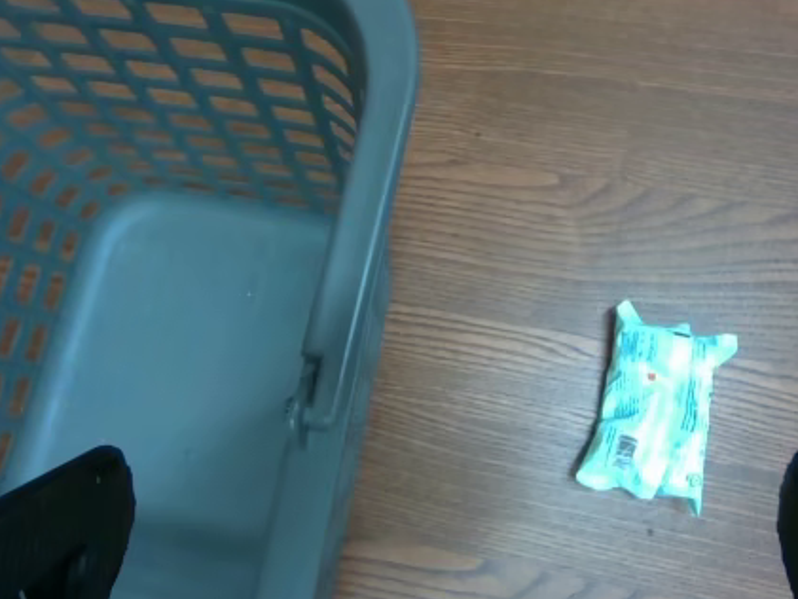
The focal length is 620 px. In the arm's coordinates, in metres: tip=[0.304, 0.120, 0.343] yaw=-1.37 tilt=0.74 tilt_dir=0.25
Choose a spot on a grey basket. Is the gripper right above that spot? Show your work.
Grey basket: at (127, 86)
Going straight down, the gripper lands at: (468, 451)
Error right in the picture ≈ -0.177 m
Error up in the picture ≈ 0.184 m
Picture right, in the arm's axes = (cos(yaw), sin(yaw)) = (cos(-1.37), sin(-1.37)) = (0.199, -0.980)
Picture up, in the arm's axes = (-sin(yaw), cos(yaw)) = (0.980, 0.199)
Move = error right · picture right + error up · picture up = -0.177 · (0.199, -0.980) + 0.184 · (0.980, 0.199) = (0.145, 0.210) m
New position = tip + move = (0.304, 0.120) + (0.145, 0.210) = (0.449, 0.330) m
Distance to move = √(0.145² + 0.210²) = 0.255 m
Lined up (within 0.02 m)? 0.255 ≥ 0.02, so no
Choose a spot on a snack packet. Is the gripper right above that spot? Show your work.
Snack packet: at (645, 455)
Going straight down, the gripper lands at: (468, 451)
Error right in the picture ≈ 0.116 m
Error up in the picture ≈ -0.001 m
Picture right, in the arm's axes = (cos(yaw), sin(yaw)) = (cos(-1.37), sin(-1.37)) = (0.199, -0.980)
Picture up, in the arm's axes = (-sin(yaw), cos(yaw)) = (0.980, 0.199)
Move = error right · picture right + error up · picture up = 0.116 · (0.199, -0.980) + (-0.001) · (0.980, 0.199) = (0.022, -0.114) m
New position = tip + move = (0.304, 0.120) + (0.022, -0.114) = (0.326, 0.006) m
Distance to move = √(0.022² + (-0.114)²) = 0.116 m
Lined up (within 0.02 m)? 0.116 ≥ 0.02, so no
